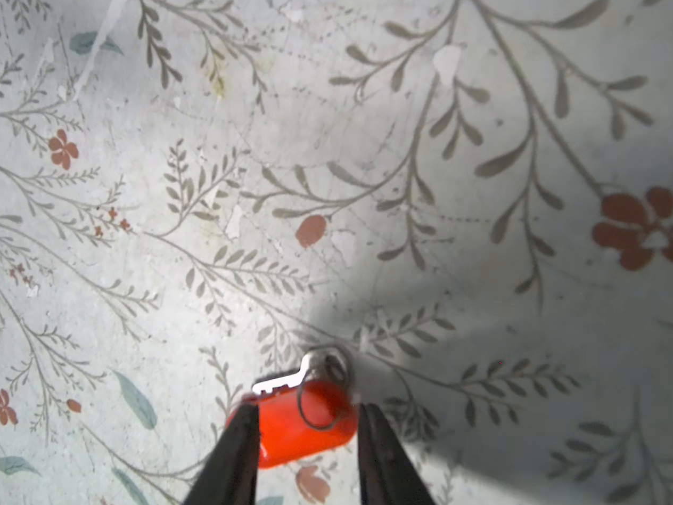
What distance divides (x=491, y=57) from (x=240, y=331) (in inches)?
4.11

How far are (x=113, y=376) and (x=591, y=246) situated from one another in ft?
0.540

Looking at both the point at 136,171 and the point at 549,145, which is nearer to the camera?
the point at 549,145

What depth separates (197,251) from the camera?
4.70 inches

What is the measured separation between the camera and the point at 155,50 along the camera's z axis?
0.108 m

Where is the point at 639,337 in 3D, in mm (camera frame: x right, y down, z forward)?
(71, 18, 93)

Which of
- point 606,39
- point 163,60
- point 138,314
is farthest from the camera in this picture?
point 138,314

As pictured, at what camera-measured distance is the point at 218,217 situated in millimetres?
115

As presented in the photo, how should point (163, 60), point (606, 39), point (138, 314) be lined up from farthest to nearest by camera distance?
point (138, 314), point (163, 60), point (606, 39)

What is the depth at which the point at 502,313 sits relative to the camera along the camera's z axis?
0.326ft

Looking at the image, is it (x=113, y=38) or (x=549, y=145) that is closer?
(x=549, y=145)

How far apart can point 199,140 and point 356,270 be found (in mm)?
63

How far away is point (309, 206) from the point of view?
0.106 m

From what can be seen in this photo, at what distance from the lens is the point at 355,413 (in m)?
0.116

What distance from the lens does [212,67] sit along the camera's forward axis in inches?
4.12

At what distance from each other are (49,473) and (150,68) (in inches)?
6.88

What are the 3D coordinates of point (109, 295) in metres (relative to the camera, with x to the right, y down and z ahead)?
(-0.088, 0.015, 0.133)

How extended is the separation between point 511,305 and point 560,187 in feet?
0.098

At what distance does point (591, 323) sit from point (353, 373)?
6.3 centimetres

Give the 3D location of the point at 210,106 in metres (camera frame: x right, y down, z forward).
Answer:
(-0.040, -0.044, 0.107)

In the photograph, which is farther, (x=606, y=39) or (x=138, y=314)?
(x=138, y=314)

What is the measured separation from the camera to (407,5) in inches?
3.49

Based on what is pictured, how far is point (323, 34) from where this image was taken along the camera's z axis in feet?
0.311
